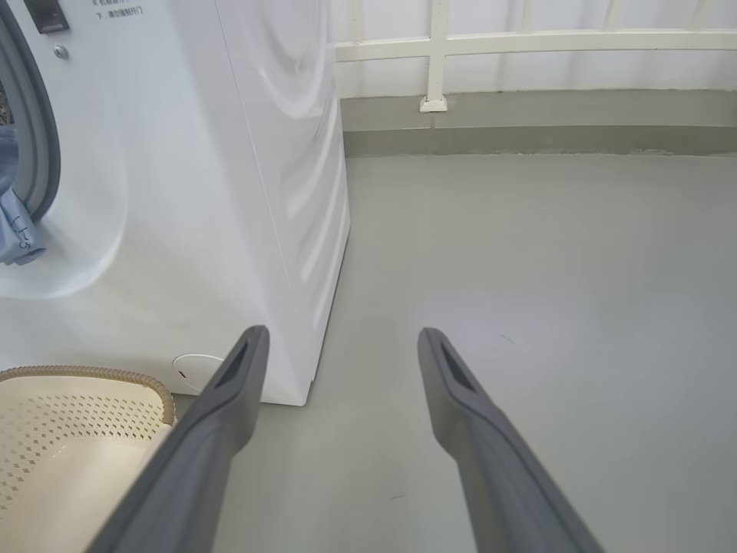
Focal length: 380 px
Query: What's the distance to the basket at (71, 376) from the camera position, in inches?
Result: The camera is 15.4 in from the basket at (71, 376).
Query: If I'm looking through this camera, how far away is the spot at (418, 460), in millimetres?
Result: Close to 438 mm.
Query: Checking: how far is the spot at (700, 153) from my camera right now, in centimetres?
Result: About 89.8 cm from the camera.
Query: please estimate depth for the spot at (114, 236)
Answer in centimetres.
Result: The camera is 29.9 cm from the spot at (114, 236).
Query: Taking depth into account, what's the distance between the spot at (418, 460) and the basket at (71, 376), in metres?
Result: Estimated: 0.411 m.
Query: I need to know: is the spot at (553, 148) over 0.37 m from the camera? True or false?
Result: true
